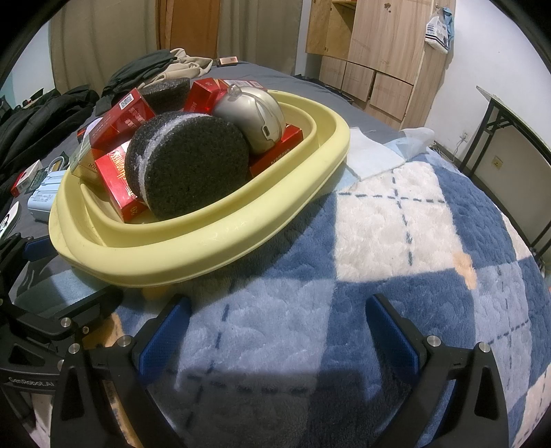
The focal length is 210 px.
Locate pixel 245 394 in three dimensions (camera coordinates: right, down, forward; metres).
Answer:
(-0.015, 0.076, 0.085)

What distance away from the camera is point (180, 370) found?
0.089m

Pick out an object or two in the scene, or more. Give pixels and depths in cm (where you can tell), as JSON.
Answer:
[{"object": "grey band", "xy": [150, 148]}, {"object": "pale yellow basin", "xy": [220, 238], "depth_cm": 8.5}, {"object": "blue checked blanket", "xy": [396, 241], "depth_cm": 13.8}]

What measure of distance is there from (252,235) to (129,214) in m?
0.093

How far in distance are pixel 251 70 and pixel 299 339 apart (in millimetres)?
615

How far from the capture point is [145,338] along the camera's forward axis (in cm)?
6.9

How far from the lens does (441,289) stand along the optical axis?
0.366ft

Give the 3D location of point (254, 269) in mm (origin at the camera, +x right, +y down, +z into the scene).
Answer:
(-13, 18, 126)

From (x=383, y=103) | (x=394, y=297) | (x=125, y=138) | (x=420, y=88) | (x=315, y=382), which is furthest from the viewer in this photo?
(x=383, y=103)

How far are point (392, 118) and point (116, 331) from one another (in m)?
1.932

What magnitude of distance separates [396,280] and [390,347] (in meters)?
0.051

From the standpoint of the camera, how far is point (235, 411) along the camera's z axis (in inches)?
3.11

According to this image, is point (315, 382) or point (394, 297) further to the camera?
point (394, 297)

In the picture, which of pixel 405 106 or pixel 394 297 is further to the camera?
pixel 405 106

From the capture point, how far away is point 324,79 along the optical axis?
1710 millimetres

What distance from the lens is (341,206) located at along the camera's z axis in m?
0.157

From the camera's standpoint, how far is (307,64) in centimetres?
176.1

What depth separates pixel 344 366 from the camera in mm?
93
